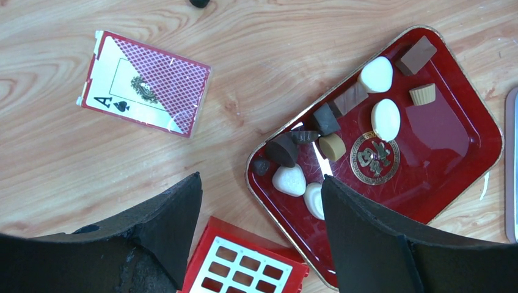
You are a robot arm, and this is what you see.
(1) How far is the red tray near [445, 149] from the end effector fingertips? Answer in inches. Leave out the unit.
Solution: 9.3
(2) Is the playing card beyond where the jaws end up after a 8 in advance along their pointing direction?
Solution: Nope
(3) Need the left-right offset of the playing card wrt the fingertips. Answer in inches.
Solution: left: 3.8
